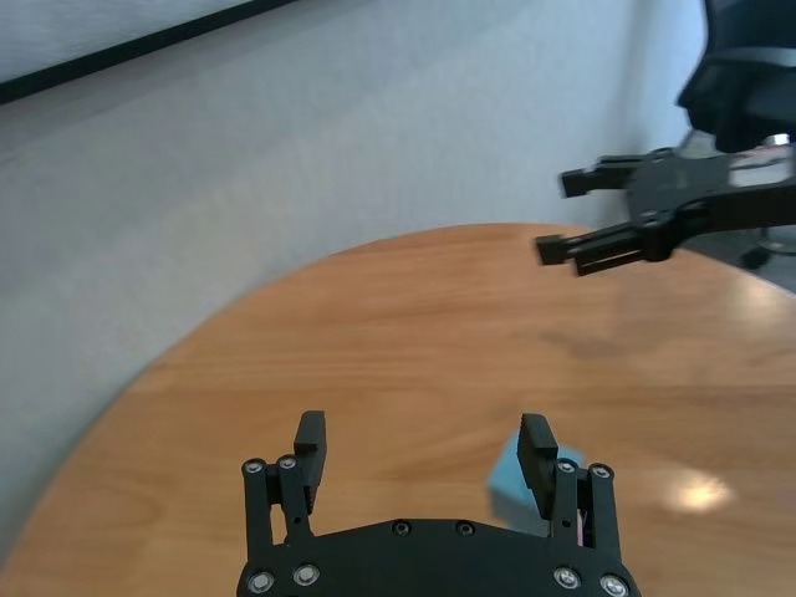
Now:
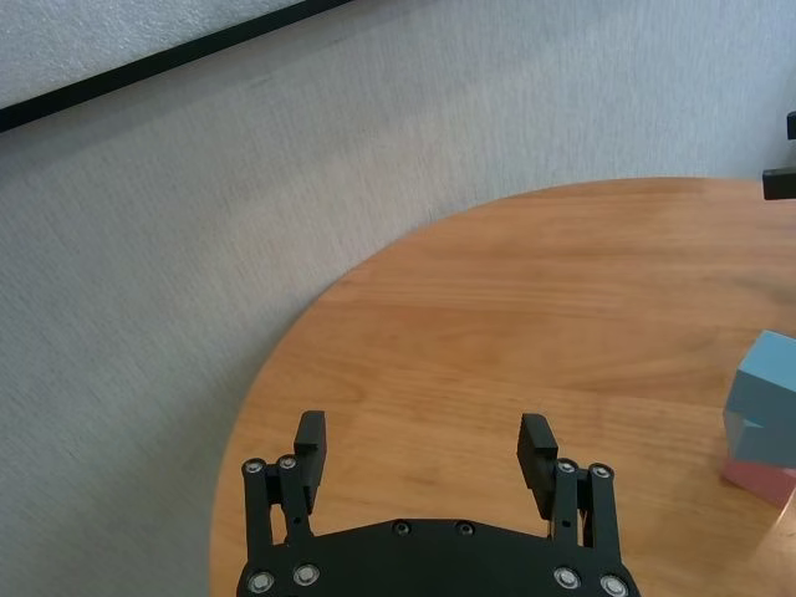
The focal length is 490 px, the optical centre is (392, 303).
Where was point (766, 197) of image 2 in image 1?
[544, 262]
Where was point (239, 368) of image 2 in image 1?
[30, 486]
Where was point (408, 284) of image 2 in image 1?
[226, 363]
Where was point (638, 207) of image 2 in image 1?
[459, 257]
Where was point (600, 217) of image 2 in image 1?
[423, 271]
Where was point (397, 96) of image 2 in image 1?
[196, 160]
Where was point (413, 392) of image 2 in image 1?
[216, 501]
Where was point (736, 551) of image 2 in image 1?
out of view
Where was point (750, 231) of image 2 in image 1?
[555, 280]
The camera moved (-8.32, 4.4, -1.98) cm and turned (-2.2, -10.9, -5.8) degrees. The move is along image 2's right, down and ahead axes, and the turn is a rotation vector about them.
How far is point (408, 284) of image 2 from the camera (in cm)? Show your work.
In image 1: (226, 363)
Lens distortion: small
With the camera's turn undone = (226, 363) rotated by (2.2, 10.9, 5.8) degrees = (321, 330)
Shift in x = 321 - 408 = -87 px
Pixels from centre = 321 - 392 = -71 px
Depth = (focal length * move right - pixels from centre * move ahead) / shift = (490 * (-8.32) - (-71) * (-1.98)) / (-87) = (-4076.8 - 140.58) / (-87) = -4217.38 / (-87) = 48.5 cm
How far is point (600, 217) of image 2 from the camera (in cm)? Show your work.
In image 1: (423, 271)
Lens distortion: small
With the camera's turn undone = (423, 271) rotated by (2.2, 10.9, 5.8) degrees = (523, 259)
Shift in x = 523 - 600 = -77 px
Pixels from centre = 523 - 392 = 131 px
Depth = (focal length * move right - pixels from centre * move ahead) / shift = (490 * (-8.32) - 131 * (-1.98)) / (-77) = (-4076.8 - (-259.38)) / (-77) = -3817.42 / (-77) = 49.6 cm
